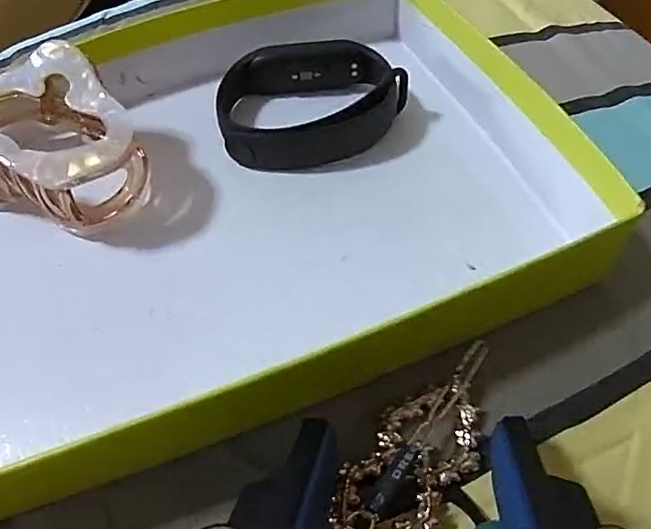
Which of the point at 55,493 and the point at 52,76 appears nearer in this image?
the point at 55,493

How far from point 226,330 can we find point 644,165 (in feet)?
0.52

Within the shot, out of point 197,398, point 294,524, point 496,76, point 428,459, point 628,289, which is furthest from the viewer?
point 496,76

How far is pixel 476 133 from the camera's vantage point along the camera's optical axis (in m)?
0.19

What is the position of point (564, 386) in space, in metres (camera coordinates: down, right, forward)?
(0.032, 0.062, 0.135)

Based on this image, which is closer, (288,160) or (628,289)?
(628,289)

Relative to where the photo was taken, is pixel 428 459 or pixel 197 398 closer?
pixel 197 398

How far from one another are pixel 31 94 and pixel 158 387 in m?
0.11

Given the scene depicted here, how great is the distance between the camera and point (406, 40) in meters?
0.23

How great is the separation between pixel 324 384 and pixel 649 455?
0.282 ft

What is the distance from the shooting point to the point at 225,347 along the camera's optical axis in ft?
0.47

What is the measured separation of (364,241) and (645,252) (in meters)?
0.09

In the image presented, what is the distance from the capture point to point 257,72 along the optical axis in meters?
0.20

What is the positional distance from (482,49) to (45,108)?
6.04 inches

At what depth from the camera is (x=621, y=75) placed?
0.713 ft

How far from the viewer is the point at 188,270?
160 millimetres

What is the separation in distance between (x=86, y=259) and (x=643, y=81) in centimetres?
23.7

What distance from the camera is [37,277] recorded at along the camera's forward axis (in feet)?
0.53

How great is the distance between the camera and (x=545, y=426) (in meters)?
0.13

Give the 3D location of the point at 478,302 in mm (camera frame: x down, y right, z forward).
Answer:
(9, 34, 123)

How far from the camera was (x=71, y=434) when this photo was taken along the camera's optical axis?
0.431ft

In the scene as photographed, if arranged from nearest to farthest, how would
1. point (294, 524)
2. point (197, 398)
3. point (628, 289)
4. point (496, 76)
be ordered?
point (294, 524) → point (197, 398) → point (628, 289) → point (496, 76)

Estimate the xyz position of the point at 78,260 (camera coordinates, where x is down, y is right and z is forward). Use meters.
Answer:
(-0.002, -0.078, 0.163)
